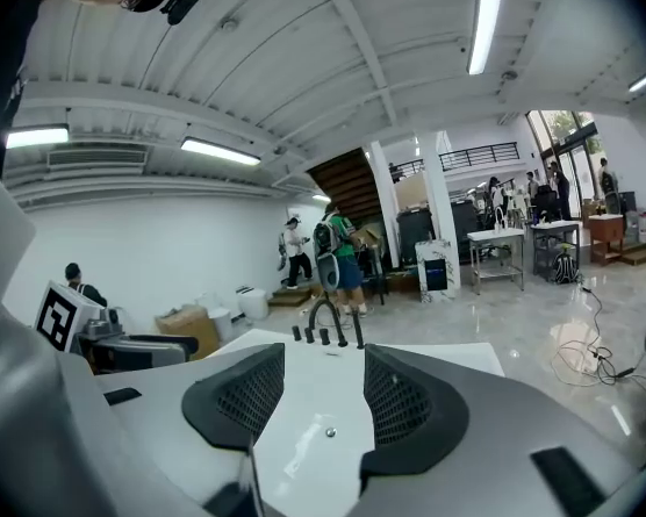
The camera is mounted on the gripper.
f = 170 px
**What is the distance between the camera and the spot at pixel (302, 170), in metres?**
The spot at pixel (302, 170) sits about 3.372 metres away.

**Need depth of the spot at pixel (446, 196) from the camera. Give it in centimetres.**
That's 219.3 centimetres.

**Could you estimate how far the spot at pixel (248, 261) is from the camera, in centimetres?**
365.6 centimetres, roughly.

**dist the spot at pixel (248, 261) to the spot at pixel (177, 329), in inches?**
Around 85.3 inches.

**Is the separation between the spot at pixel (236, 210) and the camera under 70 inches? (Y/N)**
N

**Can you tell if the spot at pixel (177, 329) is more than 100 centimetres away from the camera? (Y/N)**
Y

